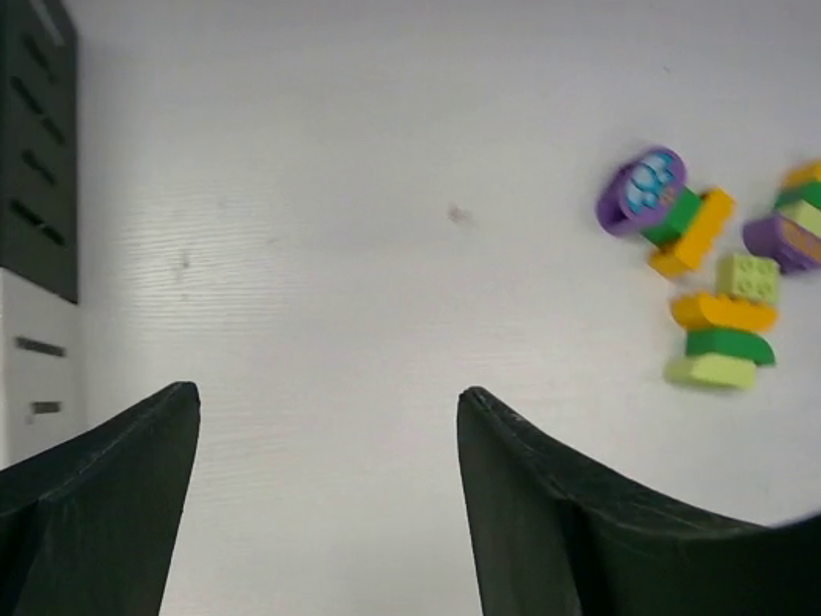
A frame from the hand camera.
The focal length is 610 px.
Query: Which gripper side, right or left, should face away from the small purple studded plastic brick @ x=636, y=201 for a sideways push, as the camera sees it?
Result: left
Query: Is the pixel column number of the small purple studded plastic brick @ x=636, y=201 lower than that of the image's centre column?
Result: no
